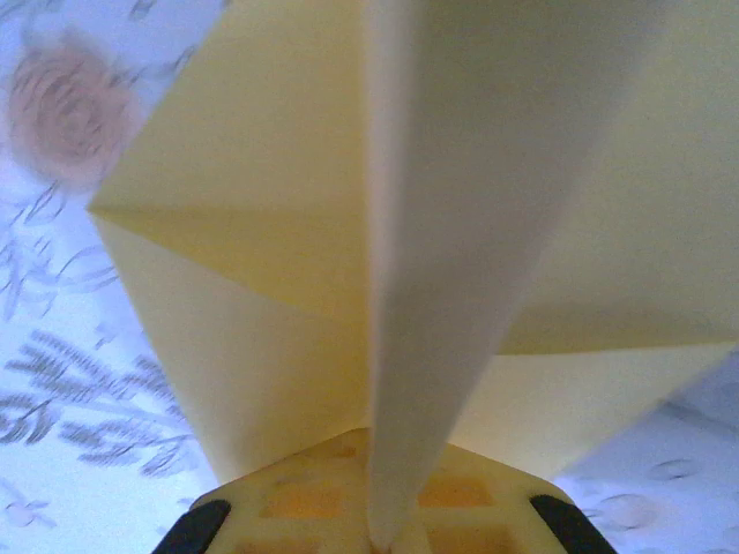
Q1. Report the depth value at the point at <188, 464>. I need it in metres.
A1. 0.112m.

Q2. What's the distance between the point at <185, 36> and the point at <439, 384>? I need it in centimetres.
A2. 7.8cm.

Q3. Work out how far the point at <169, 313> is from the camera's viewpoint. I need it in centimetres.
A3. 9.6cm.

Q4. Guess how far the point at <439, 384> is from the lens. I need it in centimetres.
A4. 8.2cm.

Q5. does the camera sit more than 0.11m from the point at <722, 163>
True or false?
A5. False.

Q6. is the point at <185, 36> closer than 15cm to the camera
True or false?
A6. True.

